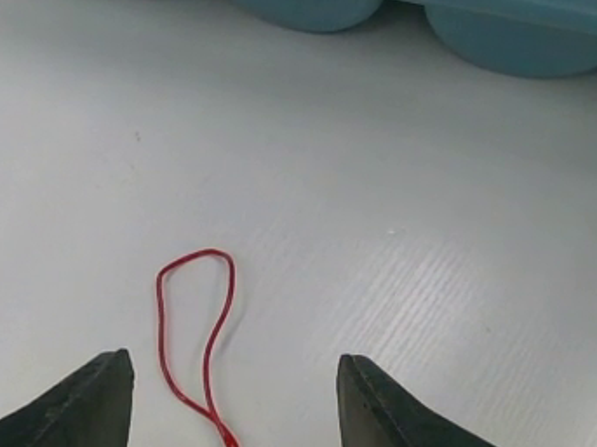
the surface at (500, 428) z-depth: 12 in
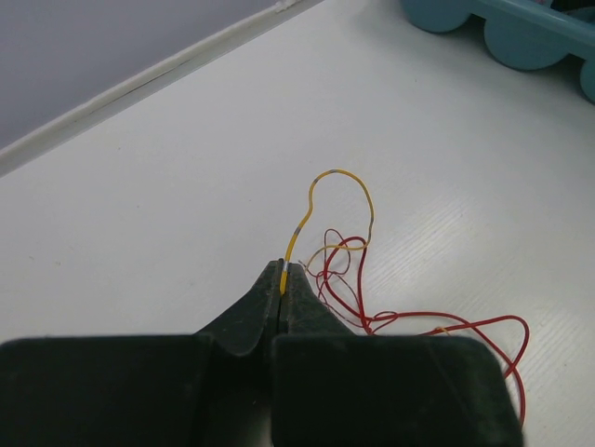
the surface at (458, 209) z-depth: 15 in
